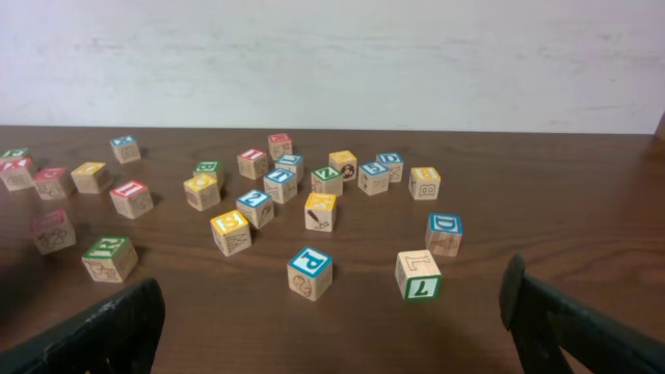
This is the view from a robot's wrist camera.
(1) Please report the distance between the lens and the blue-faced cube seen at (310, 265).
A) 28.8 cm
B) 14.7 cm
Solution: A)
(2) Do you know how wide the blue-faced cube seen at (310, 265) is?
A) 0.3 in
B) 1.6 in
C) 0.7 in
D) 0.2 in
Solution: B)
